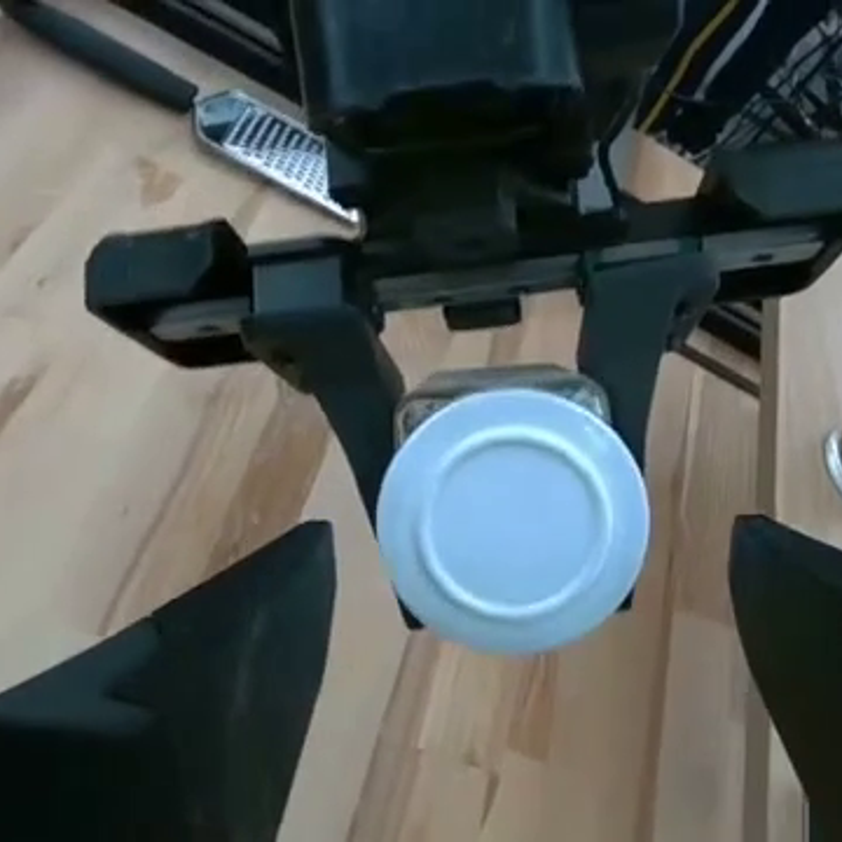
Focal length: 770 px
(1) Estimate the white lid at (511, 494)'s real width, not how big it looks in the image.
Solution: roughly 0.044 m
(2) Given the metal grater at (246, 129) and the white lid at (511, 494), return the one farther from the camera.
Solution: the metal grater
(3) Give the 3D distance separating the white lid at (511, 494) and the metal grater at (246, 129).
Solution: roughly 0.418 m
